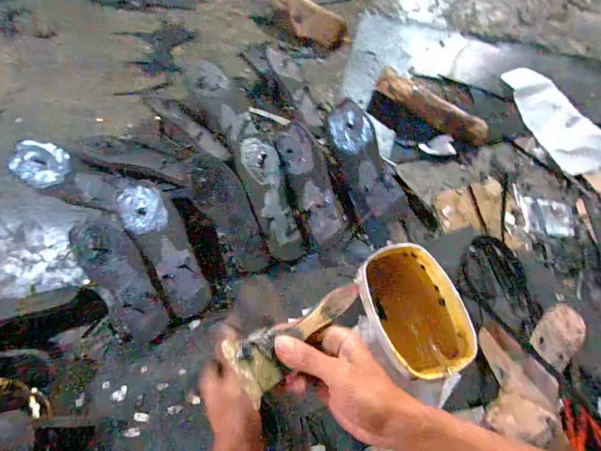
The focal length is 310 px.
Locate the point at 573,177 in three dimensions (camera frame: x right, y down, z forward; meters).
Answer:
(0.577, -0.102, 0.662)

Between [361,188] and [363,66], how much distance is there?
1.185ft

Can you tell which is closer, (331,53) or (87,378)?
(87,378)

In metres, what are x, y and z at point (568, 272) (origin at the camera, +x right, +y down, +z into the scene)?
(0.507, 0.089, 0.592)

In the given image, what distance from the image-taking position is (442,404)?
0.49 m

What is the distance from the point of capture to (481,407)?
47.5 cm

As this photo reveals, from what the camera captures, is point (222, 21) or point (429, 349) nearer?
point (429, 349)

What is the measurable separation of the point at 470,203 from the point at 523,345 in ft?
0.87

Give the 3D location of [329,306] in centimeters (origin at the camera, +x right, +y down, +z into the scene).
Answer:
(2.9, 7.9, 30.4)

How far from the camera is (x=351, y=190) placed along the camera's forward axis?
608 millimetres

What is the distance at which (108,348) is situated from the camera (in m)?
0.54

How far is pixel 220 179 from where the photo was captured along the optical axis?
58.3 cm

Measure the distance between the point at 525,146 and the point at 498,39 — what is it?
32.8 cm

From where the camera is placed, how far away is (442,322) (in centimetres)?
48.9

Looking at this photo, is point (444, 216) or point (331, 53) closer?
point (444, 216)

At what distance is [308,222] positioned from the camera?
0.60 meters

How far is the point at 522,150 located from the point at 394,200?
340mm

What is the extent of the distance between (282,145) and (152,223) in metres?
0.29

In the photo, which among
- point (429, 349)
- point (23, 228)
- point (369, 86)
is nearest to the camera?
point (429, 349)

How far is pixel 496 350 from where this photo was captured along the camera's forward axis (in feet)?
1.67

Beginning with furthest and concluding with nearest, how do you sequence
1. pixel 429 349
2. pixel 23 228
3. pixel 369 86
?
1. pixel 369 86
2. pixel 23 228
3. pixel 429 349

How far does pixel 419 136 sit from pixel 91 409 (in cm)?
78.3

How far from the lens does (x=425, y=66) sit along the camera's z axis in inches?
29.34
